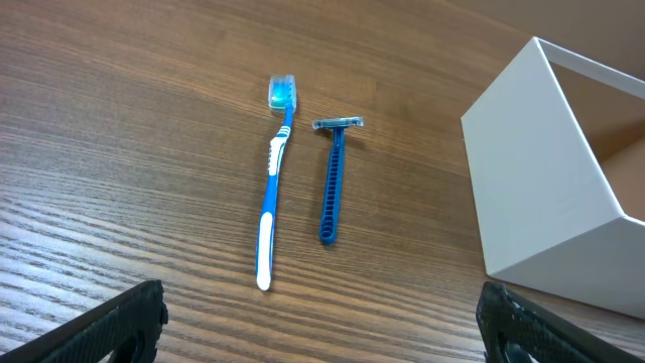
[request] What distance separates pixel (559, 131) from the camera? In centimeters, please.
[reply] 23.1 cm.
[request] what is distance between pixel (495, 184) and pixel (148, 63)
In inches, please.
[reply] 12.4 in.
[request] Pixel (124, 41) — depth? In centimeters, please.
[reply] 28.1 cm.
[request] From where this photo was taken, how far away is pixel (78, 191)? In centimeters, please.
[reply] 20.0 cm.
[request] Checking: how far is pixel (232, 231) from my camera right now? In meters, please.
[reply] 0.215 m.
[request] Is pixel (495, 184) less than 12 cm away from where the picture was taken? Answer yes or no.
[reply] No.
